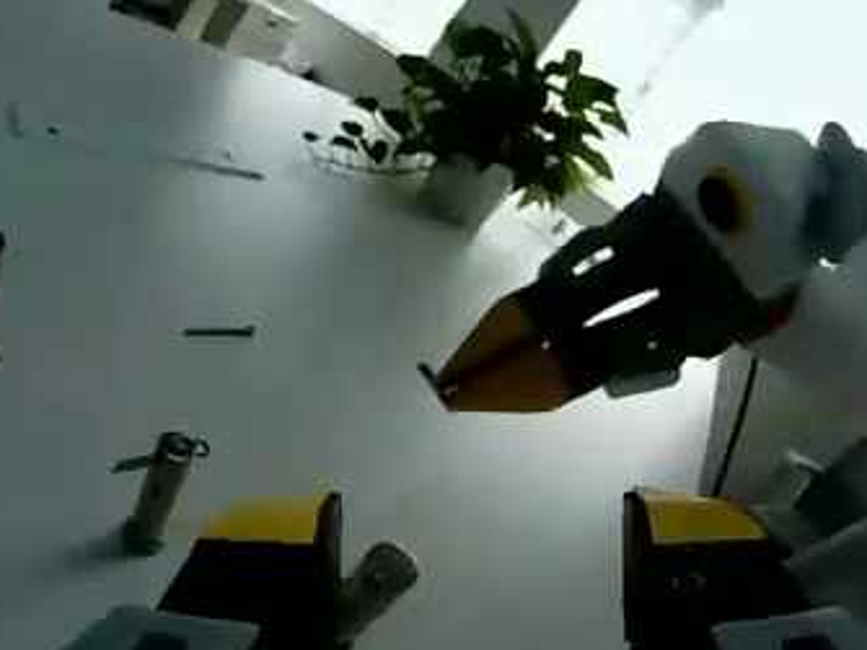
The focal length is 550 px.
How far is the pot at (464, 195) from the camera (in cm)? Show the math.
Actual span ≈ 14.1 cm
Edges: (420, 189), (502, 200)
Span in pixels = √((502 - 420)² + (200 - 189)²) = 83 px
Depth = focal length · actual span / span in pixels = 550 · 14.1 / 83 = 93.4 cm
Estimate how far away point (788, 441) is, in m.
2.057
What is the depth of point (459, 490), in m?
0.328
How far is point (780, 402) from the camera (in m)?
2.093
